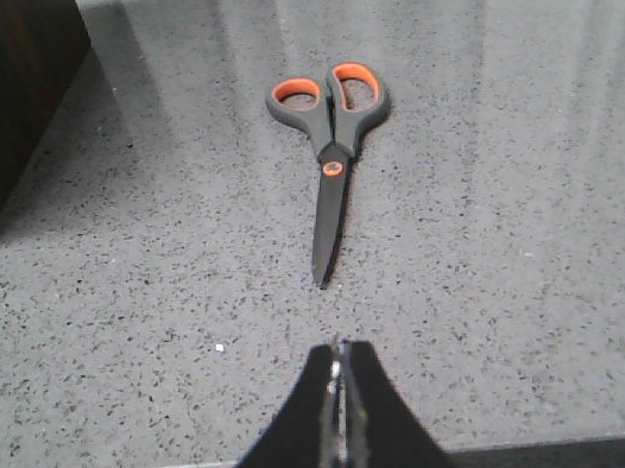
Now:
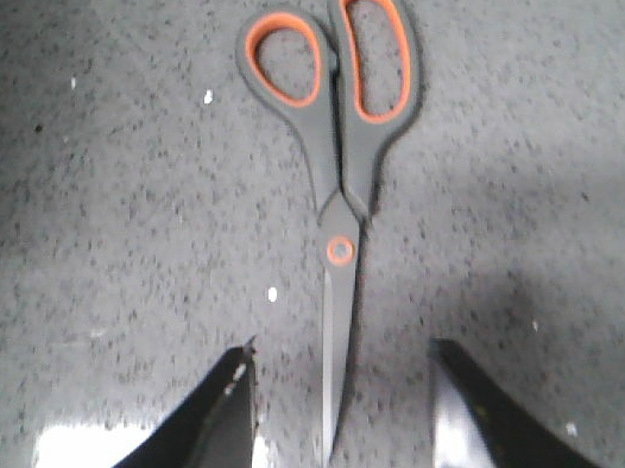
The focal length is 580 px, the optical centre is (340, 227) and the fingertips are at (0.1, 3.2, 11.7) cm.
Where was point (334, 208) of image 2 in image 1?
[329, 151]
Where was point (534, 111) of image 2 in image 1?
[468, 109]
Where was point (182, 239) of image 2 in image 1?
[219, 184]
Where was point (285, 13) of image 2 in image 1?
[298, 79]
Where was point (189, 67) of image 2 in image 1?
[235, 114]
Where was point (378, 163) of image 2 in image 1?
[361, 137]
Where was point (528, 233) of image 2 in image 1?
[473, 160]
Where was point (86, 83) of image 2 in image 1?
[166, 126]
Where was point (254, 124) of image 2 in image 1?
[276, 131]
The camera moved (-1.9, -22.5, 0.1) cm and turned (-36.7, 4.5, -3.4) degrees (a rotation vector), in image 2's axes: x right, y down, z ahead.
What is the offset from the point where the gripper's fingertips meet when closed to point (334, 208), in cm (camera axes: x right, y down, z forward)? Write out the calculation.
Match in image 1: (329, 151)
Lens distortion: small
Without the rotation = (329, 151) rotated by (36.7, -4.5, 3.4) degrees = (289, -341)
Disparity in y = -341 - 208 = -549 px
Pixels from centre = -341 - 227 = -568 px
Depth = (focal length · move down - pixels from centre · move ahead) / disparity = (580 · (-22.5) - (-568) · 0.1) / (-549) = (-13050 - (-56.8)) / (-549) = -12993.2 / (-549) = 23.7 cm
Right of the camera = (x - centre x) · depth / focal length = (334 - 340) · 23.7 / 580 = -0.2 cm
Down from the camera = (y - centre y) · depth / focal length = (208 - 227) · 23.7 / 580 = -0.8 cm
From the fingertips = (right, down, depth) - fingertips = (-0.2, -0.8, 23.7) - (0.1, 3.2, 11.7) = (-0.3, -4.0, 12.0) cm
Would the fingertips close on that exact spot? no
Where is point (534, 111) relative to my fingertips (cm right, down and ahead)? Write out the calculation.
Match in image 1: (468, 109)
Lens distortion: small
Without the rotation = (468, 109) rotated by (36.7, -4.5, 3.4) degrees = (490, -400)
Disparity in y = -400 - 111 = -511 px
Pixels from centre = -400 - 227 = -627 px
Depth = (focal length · move down - pixels from centre · move ahead) / disparity = (580 · (-22.5) - (-627) · 0.1) / (-511) = (-13050 - (-62.7)) / (-511) = -12987.3 / (-511) = 25.4 cm
Right of the camera = (x - centre x) · depth / focal length = (534 - 340) · 25.4 / 580 = 8.5 cm
Down from the camera = (y - centre y) · depth / focal length = (111 - 227) · 25.4 / 580 = -5.1 cm
From the fingertips = (right, down, depth) - fingertips = (8.5, -5.1, 25.4) - (0.1, 3.2, 11.7) = (8.4, -8.3, 13.7) cm
Would the fingertips close on that exact spot? no
